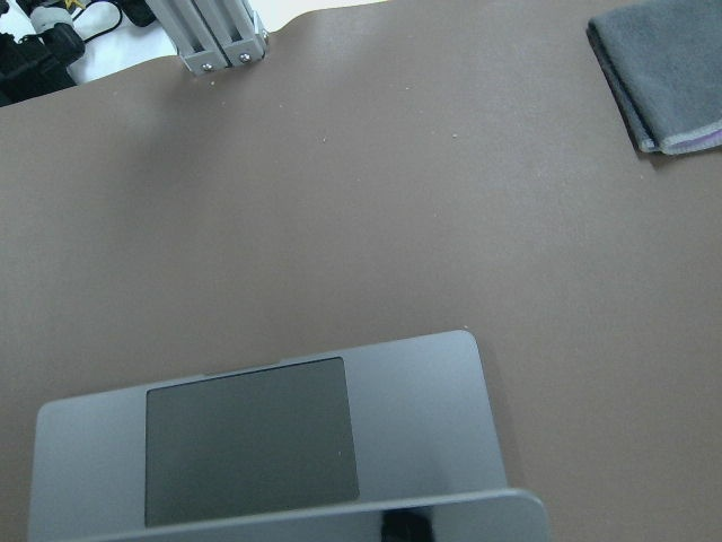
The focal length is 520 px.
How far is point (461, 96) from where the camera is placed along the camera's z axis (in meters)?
0.39

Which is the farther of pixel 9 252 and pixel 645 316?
pixel 9 252

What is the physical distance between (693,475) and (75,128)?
524mm

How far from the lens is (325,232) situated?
0.38m

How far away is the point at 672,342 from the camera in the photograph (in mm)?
309

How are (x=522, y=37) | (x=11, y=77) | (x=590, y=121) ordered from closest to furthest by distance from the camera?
(x=590, y=121)
(x=522, y=37)
(x=11, y=77)

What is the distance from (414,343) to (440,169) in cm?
13.0

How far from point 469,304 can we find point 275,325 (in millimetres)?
132

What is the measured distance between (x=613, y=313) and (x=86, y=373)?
0.36 m

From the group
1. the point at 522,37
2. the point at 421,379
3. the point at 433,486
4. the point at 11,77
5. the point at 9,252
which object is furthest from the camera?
the point at 11,77

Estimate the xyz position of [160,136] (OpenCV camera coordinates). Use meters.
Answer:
(-0.168, -0.111, 0.436)

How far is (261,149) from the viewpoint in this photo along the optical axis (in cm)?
41.2

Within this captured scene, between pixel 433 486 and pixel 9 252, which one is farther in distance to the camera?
pixel 9 252

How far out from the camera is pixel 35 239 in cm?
42.5

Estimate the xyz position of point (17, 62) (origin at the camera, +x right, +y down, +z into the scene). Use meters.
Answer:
(-0.363, -0.217, 0.545)

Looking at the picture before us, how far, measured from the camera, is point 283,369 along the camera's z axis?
1.113 ft

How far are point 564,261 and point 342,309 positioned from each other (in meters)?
0.15

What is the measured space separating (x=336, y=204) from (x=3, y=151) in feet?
1.04

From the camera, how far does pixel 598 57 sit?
38.1 cm

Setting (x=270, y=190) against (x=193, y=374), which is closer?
(x=193, y=374)

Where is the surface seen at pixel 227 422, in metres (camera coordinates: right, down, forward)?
(-0.087, 0.098, 0.335)

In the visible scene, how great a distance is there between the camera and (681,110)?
345mm

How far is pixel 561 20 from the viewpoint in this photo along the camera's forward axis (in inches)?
15.70
